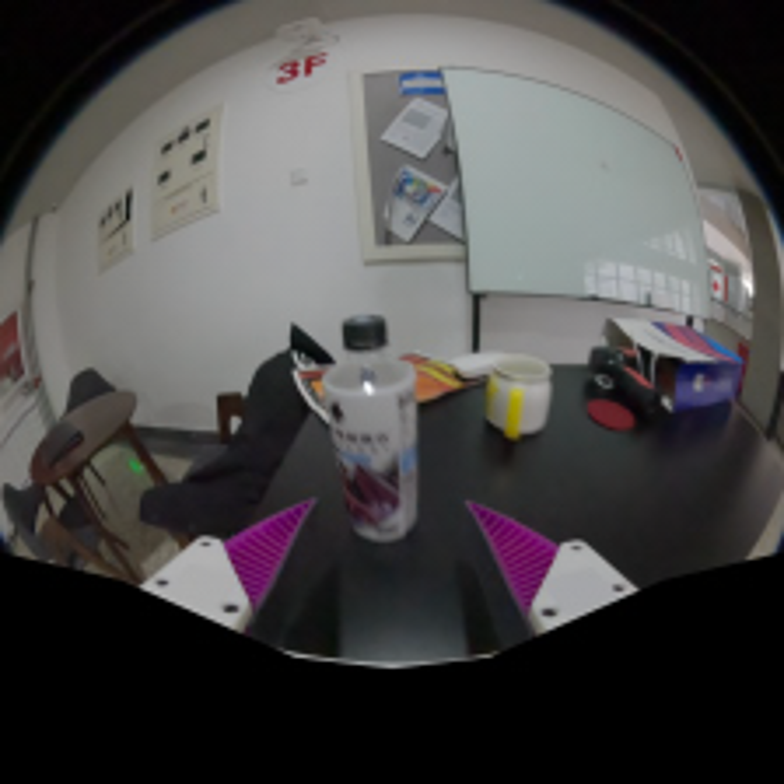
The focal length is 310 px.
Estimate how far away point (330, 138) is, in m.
0.972
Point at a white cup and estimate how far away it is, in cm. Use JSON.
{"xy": [519, 386], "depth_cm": 35.6}
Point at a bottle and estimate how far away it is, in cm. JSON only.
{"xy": [372, 397], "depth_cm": 19.0}
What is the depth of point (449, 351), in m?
1.361
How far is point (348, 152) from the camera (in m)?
1.005
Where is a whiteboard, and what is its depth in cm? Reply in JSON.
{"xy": [565, 194], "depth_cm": 68.0}
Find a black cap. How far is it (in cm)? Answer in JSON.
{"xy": [362, 334], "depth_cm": 18.6}
